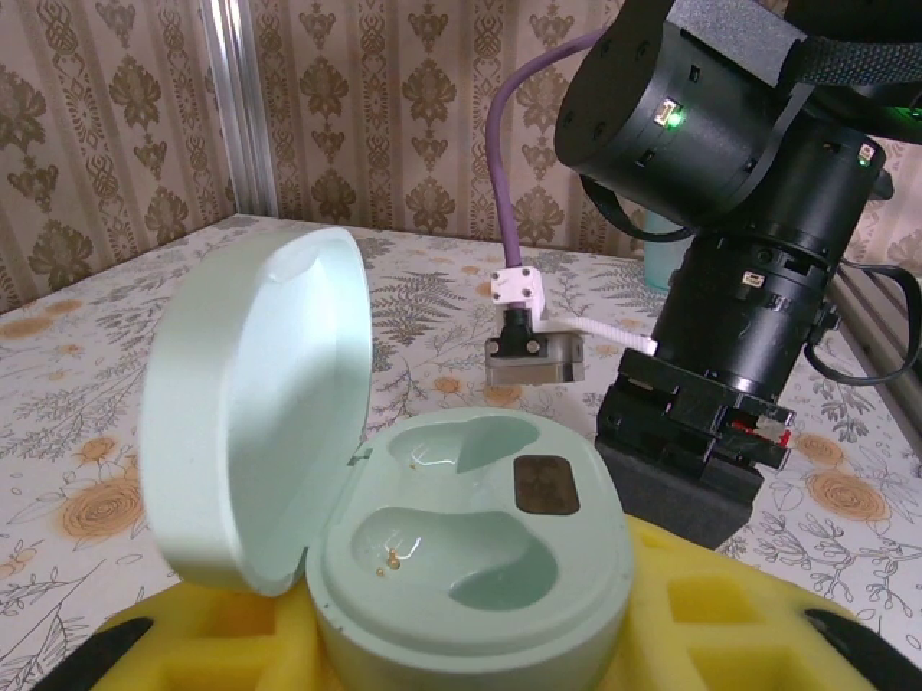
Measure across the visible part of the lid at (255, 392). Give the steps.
True size ≈ 3.9 cm
Edges: (226, 587), (280, 234)
Size in the image = √((280 − 226)² + (587 − 234)²) = 357 px
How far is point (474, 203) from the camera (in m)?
0.716
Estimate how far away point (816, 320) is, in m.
0.217
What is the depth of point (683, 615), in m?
0.069
